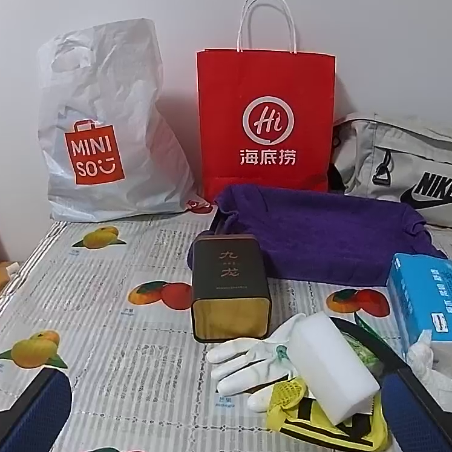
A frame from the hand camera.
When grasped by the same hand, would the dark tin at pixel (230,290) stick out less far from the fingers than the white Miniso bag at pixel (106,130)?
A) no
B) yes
B)
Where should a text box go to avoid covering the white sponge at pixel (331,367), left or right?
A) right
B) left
B)
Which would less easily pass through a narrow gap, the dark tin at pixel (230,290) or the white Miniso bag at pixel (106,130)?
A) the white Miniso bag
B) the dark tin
A)
